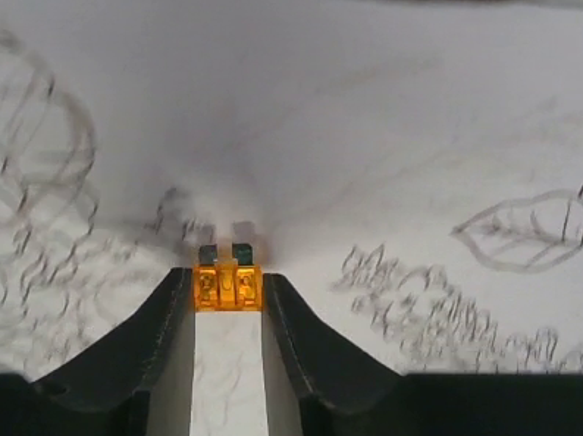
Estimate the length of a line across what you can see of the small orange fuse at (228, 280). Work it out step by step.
Physical span ≈ 1.4 cm
Edge pixels: (228, 256), (228, 310)
Apparent span = 310 - 256 = 54 px
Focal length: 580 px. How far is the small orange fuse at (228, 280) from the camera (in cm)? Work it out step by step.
Depth = focal length × physical span / apparent span = 580 × 1.4 / 54 = 15.0 cm
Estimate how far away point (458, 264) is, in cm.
16.4
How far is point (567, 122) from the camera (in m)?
0.144
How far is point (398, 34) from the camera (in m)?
0.128
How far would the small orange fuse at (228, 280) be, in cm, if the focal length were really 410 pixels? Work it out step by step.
Depth = focal length × physical span / apparent span = 410 × 1.4 / 54 = 10.6 cm
